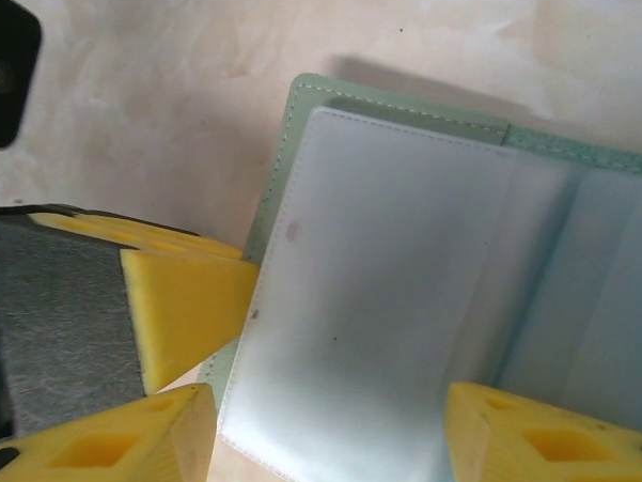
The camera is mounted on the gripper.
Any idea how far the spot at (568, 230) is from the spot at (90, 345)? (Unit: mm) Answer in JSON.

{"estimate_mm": 108}

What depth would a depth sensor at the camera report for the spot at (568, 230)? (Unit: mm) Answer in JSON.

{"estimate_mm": 84}

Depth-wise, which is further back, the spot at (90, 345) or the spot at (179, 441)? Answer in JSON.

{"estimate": "spot at (90, 345)"}

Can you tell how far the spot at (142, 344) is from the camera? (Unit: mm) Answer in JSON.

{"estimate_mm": 97}

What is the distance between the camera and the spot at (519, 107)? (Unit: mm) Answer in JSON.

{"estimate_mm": 94}

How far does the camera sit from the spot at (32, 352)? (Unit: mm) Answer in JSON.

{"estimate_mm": 97}

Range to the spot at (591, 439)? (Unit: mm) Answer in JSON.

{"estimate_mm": 66}

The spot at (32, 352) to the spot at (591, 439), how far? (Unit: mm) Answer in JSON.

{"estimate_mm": 114}

